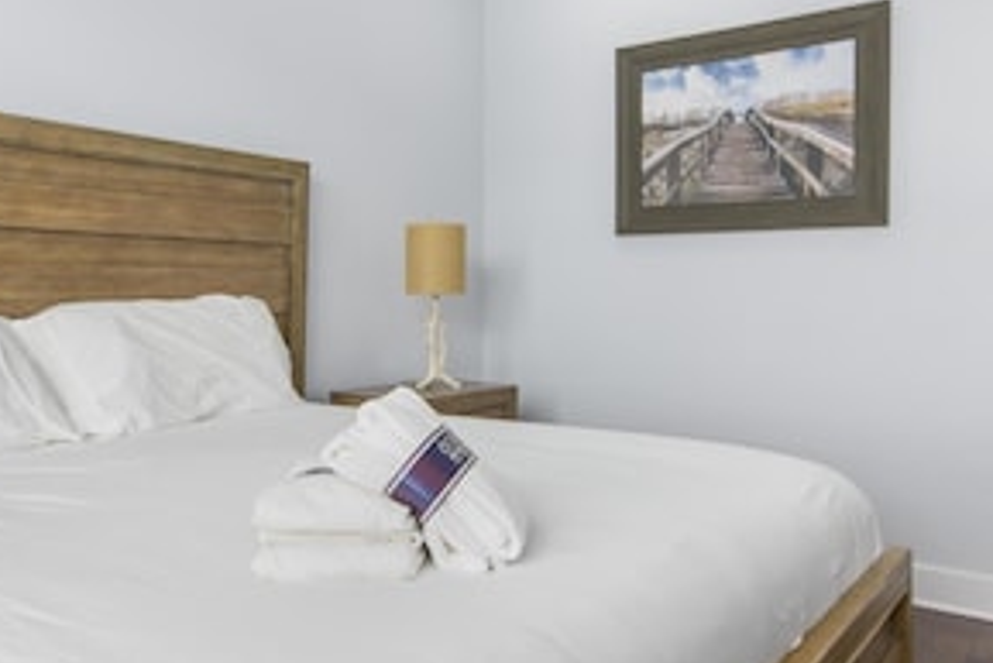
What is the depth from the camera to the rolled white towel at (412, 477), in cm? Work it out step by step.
Edge pixels: (354, 413), (518, 560)
Actual size across the view ≈ 30.4 cm
Size in pixels = √((518 − 354)² + (560 − 413)²) = 220 px
Focal length ≈ 930 px
Depth = focal length × actual size ÷ size in pixels = 930 × 30.4 ÷ 220 = 128.5 cm
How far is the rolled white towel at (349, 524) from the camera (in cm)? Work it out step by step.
Edge pixels: (252, 555), (426, 552)
Actual size across the view ≈ 22.9 cm
Size in pixels = √((426 − 252)² + (555 − 552)²) = 174 px
Depth = focal length × actual size ÷ size in pixels = 930 × 22.9 ÷ 174 = 122.4 cm
